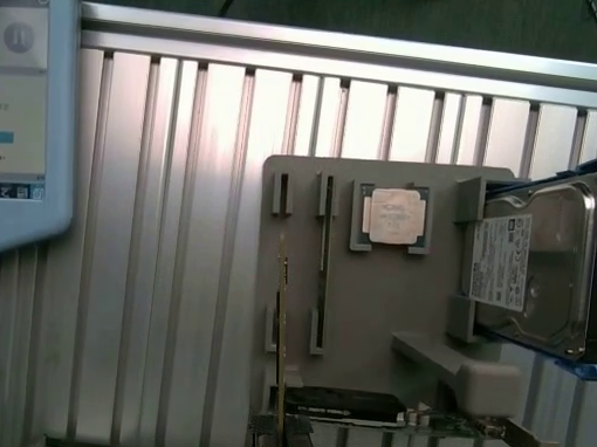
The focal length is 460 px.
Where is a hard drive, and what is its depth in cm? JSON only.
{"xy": [541, 276], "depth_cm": 27.1}
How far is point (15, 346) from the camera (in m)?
0.399
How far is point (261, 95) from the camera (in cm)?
38.3
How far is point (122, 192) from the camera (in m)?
0.389
